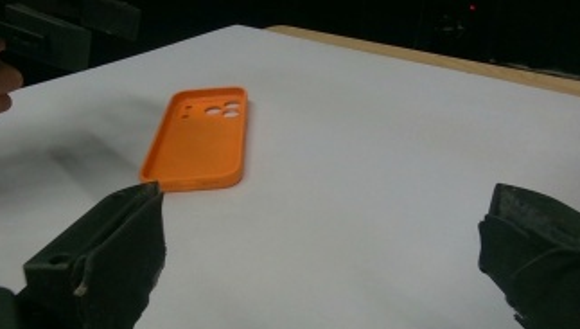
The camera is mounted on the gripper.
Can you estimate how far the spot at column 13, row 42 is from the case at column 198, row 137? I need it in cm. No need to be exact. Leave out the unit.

16

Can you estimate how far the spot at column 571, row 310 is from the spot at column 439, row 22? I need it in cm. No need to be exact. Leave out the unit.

175

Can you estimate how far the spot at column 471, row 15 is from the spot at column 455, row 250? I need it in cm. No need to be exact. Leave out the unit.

177

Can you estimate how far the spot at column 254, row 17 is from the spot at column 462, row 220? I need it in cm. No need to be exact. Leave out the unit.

137

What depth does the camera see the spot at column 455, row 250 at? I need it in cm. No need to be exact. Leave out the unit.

22

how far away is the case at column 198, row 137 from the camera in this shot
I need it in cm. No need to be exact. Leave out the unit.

34

